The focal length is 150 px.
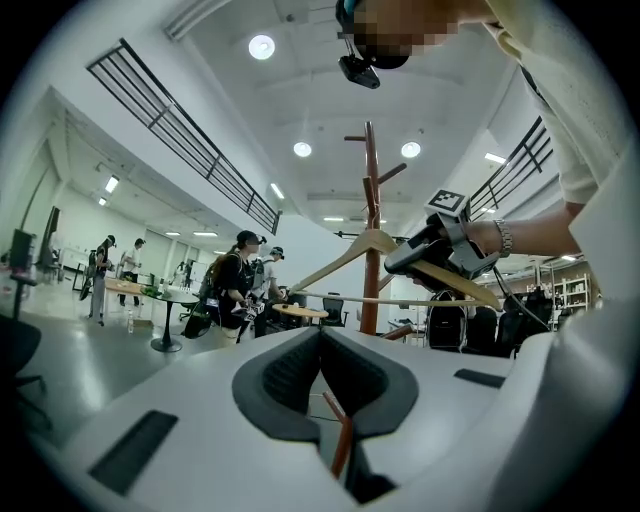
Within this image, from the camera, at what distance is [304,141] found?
13.783 feet

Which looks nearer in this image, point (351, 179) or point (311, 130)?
point (311, 130)

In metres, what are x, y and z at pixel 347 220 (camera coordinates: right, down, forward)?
(1.447, -1.752, 7.691)

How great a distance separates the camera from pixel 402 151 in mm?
3941

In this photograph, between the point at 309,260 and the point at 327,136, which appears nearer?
the point at 327,136

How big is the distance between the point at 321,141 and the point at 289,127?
1083 millimetres

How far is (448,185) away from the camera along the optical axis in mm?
4555

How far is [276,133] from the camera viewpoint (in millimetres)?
3899

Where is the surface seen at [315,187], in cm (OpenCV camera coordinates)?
(-17.3, -280.4, 605.3)

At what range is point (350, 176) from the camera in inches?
209.24

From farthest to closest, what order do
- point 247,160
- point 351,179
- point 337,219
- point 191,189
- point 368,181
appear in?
point 337,219 → point 351,179 → point 247,160 → point 191,189 → point 368,181

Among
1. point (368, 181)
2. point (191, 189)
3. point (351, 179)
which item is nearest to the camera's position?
point (368, 181)

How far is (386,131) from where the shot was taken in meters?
3.526

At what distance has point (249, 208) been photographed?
4095 mm

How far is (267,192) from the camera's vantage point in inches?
193.94

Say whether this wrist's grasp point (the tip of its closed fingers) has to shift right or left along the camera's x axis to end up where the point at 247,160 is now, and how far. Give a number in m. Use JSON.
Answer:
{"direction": "left", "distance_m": 2.066}

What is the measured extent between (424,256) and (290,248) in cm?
569.5

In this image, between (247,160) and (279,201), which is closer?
(247,160)

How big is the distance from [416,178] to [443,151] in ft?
4.627

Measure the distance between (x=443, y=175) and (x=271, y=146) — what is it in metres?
6.176

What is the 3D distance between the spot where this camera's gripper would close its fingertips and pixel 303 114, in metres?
5.198

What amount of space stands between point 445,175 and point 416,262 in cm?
663.9

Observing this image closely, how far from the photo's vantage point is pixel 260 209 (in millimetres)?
4633

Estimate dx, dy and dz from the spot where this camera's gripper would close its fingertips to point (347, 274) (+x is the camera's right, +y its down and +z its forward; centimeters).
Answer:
(95.5, 65.3, 504.3)

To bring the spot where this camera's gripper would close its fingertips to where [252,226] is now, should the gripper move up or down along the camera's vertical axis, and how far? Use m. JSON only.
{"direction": "up", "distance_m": 0.882}

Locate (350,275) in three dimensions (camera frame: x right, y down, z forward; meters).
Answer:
(1.065, 0.740, 5.134)

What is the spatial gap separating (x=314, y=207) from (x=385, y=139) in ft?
14.210
